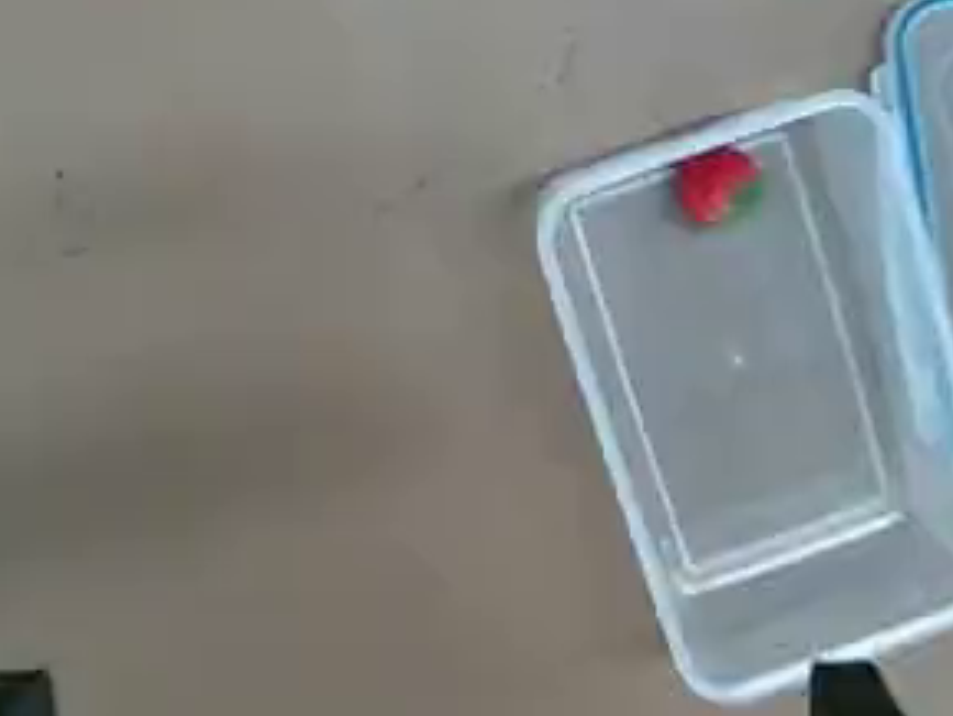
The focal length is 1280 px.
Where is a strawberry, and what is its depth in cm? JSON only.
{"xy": [720, 179], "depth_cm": 46.9}
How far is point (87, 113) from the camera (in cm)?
46.8
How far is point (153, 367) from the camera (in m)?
0.49
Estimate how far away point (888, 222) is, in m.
0.47
